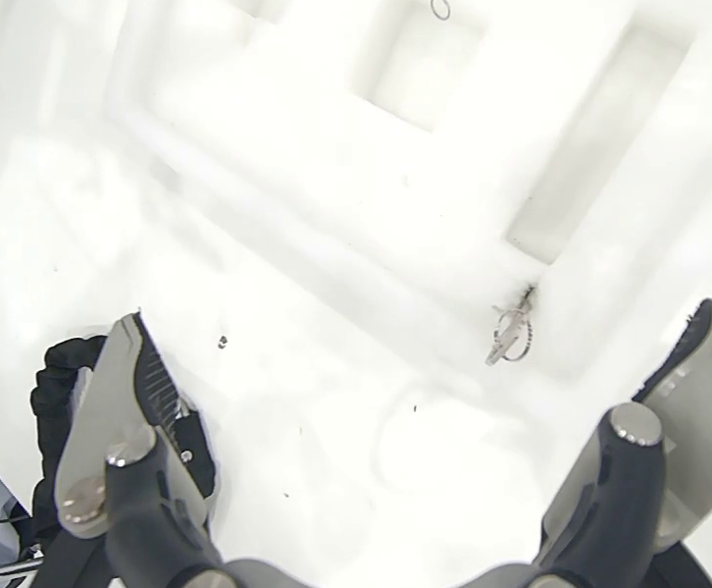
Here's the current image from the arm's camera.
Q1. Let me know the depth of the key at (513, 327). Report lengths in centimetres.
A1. 19.0

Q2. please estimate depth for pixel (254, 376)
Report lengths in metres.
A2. 0.303

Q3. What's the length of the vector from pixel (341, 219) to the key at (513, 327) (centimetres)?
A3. 9.3

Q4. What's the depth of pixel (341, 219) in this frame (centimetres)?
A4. 22.3

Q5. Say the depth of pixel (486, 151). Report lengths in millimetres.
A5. 194

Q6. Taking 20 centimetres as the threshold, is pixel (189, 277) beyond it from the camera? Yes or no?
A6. Yes.

